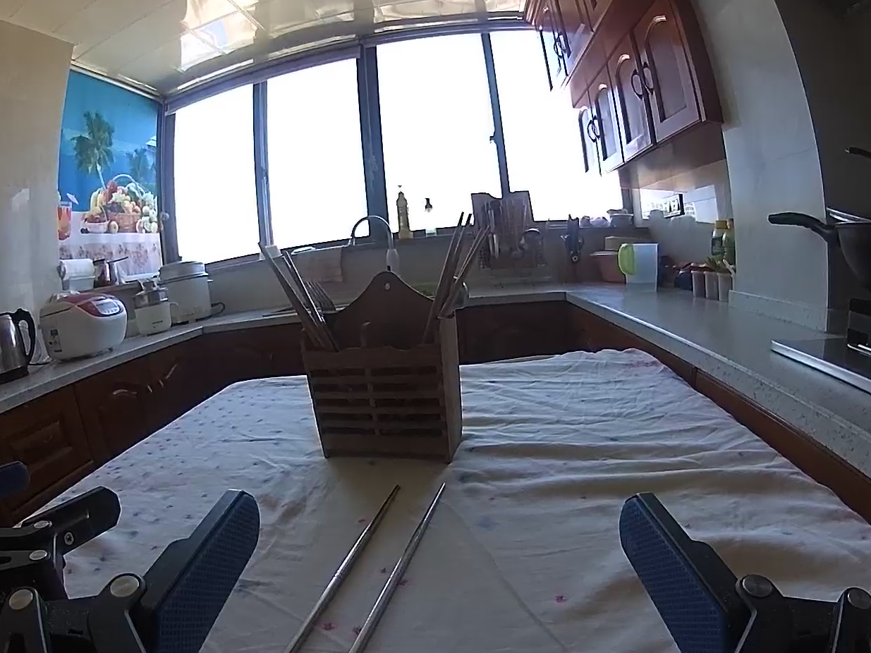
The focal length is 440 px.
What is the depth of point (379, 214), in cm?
214.9
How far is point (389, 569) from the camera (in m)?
0.265
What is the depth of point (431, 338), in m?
0.410
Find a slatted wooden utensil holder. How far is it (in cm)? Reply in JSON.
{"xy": [386, 394], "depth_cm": 41.7}
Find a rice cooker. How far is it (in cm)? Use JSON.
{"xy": [84, 324], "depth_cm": 105.6}
